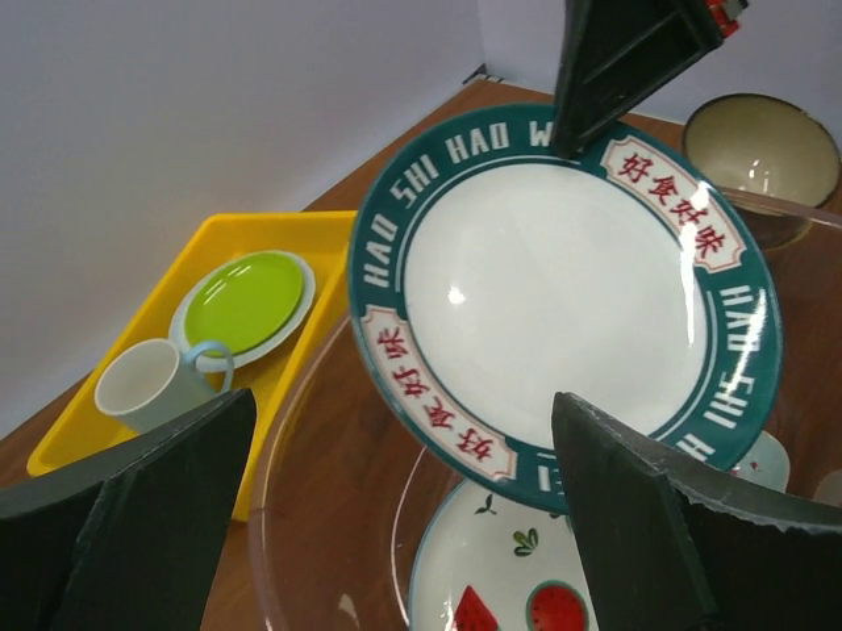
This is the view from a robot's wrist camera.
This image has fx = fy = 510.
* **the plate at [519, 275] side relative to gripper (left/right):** right
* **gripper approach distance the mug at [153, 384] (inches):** 8.0
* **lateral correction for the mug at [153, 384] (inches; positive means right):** -10.1
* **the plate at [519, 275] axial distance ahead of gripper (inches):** 3.9
